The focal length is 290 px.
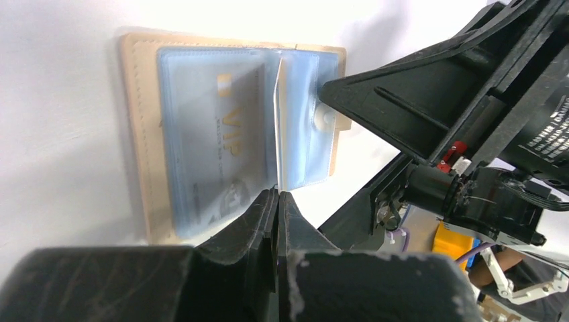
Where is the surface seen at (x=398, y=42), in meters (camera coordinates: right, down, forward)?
(0.107, -0.118, 0.281)

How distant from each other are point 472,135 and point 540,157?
0.144ft

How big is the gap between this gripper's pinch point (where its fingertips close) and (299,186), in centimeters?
7.4

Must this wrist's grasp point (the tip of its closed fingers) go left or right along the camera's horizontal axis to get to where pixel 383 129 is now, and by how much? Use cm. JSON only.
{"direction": "right", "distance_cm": 6.5}

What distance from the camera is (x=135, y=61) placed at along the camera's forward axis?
11.8 cm

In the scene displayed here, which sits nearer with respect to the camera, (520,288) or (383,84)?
(383,84)

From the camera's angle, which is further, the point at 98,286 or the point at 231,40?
the point at 231,40

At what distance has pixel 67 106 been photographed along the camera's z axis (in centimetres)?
10.6

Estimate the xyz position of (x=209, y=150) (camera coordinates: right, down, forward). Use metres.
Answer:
(-0.042, -0.007, 0.152)

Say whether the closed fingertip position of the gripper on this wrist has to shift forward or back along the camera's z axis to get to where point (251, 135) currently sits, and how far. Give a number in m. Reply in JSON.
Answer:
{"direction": "forward", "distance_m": 0.021}

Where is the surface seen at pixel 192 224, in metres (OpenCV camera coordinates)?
(-0.052, 0.033, 0.158)

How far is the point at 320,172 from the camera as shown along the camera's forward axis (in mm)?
242

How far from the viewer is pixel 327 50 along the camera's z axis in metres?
0.203

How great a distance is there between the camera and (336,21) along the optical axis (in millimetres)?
203

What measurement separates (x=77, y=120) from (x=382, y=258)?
12.2cm

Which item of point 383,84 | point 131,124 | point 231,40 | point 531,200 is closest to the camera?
point 131,124

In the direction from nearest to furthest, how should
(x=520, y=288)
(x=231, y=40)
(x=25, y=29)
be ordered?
(x=25, y=29), (x=231, y=40), (x=520, y=288)

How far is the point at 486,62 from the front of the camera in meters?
0.153

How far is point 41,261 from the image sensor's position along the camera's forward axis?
0.033 meters

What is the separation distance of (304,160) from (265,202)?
10.1cm

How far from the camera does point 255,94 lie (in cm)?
16.5

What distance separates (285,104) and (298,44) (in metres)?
0.038

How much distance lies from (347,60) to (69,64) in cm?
18.2

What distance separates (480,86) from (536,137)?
4.3 cm

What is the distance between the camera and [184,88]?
0.442ft

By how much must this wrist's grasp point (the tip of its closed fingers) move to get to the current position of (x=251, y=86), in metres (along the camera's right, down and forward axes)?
(-0.016, -0.060, 0.012)

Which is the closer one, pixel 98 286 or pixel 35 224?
pixel 98 286
